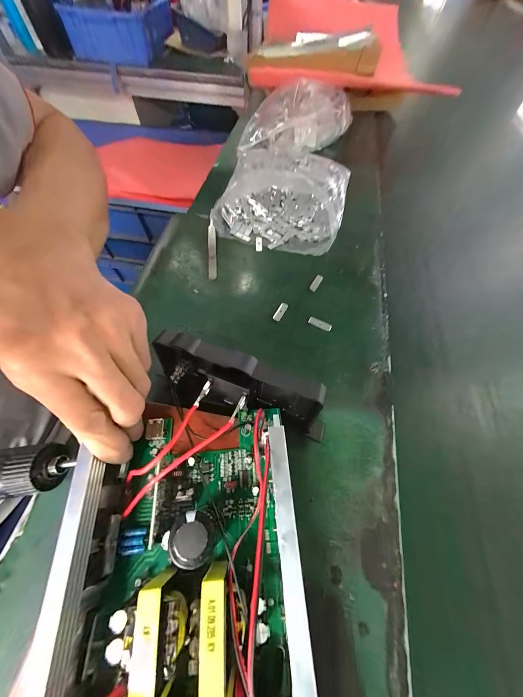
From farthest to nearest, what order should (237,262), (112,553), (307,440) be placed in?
1. (237,262)
2. (307,440)
3. (112,553)

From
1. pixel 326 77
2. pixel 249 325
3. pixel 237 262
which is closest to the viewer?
pixel 249 325

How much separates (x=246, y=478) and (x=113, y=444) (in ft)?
0.302

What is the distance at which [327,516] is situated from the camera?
185 millimetres

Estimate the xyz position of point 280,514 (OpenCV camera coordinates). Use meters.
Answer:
(0.010, 0.092, 0.134)

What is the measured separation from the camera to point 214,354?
176 millimetres

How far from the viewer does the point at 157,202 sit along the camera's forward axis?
0.599m

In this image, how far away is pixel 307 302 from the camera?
283 millimetres

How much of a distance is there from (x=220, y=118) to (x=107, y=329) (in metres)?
0.884

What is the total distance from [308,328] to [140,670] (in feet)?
0.834

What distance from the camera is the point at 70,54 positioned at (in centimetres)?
61.6

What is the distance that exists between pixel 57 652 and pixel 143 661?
0.047m

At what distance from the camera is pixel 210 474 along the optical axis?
0.177m

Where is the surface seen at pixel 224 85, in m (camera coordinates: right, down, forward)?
(-0.095, -0.680, 0.626)

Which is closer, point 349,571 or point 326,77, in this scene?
point 349,571

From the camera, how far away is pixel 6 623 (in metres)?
0.160

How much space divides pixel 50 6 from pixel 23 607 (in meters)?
1.074

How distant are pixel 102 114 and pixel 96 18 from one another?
0.221 metres

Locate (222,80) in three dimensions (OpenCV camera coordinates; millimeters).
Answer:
(-100, -683, 618)

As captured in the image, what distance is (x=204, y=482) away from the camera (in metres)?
0.174

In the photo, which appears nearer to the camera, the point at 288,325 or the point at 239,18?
the point at 288,325

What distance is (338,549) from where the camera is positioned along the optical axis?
0.176m

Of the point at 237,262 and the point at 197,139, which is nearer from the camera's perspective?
the point at 237,262
